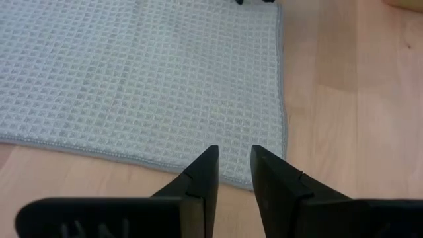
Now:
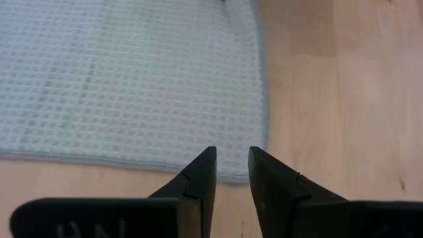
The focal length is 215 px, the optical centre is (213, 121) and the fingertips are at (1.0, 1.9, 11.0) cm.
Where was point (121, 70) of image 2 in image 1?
[152, 76]
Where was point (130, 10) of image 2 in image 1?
[159, 19]
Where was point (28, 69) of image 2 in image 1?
[67, 66]
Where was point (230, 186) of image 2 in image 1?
[249, 194]
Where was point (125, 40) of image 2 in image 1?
[155, 48]
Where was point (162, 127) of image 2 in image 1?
[190, 133]
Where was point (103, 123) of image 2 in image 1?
[136, 124]
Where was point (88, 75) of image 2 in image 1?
[122, 78]
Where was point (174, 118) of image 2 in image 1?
[201, 125]
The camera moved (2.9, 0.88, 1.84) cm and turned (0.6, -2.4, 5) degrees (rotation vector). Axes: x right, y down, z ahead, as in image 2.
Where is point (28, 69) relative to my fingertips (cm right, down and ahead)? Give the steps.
Same point in image 1: (67, 66)
Lens distortion: small
Corrected for the turn = (67, 66) rotated by (-0.6, 2.4, -5) degrees = (76, 82)
Parallax in x = 76 − 28 = 48 px
Pixels from centre = 76 − 213 = -137 px
Depth = (focal length × move right − pixels from centre × move ahead) / parallax = (215 × 2.9 − (-137) × 1.84) / 48 = (623.5 − (-252.08)) / 48 = 875.58 / 48 = 18.2 cm
Right of the camera ≈ -15.9 cm
Down from the camera ≈ -4.5 cm
Offset = (right, down, depth) − fingertips = (-15.9, -4.5, 18.2) − (1.0, 1.9, 11.0) = (-16.9, -6.4, 7.2) cm
Between the fingers? no
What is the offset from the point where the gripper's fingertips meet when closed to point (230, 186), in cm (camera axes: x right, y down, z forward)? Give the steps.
Same point in image 1: (249, 194)
Lens distortion: small
Corrected for the turn = (249, 194) rotated by (-0.6, 2.4, -5) degrees = (265, 193)
Parallax in x = 265 − 230 = 35 px
Pixels from centre = 265 − 213 = 52 px
Depth = (focal length × move right − pixels from centre × move ahead) / parallax = (215 × 2.9 − 52 × 1.84) / 35 = (623.5 − 95.68) / 35 = 527.82 / 35 = 15.1 cm
Right of the camera = (x − centre x) × depth / focal length = (230 − 213) × 15.1 / 215 = 1.2 cm
Down from the camera = (y − centre y) × depth / focal length = (186 − 121) × 15.1 / 215 = 4.6 cm
Offset = (right, down, depth) − fingertips = (1.2, 4.6, 15.1) − (1.0, 1.9, 11.0) = (0.2, 2.7, 4.1) cm
Between the fingers? no
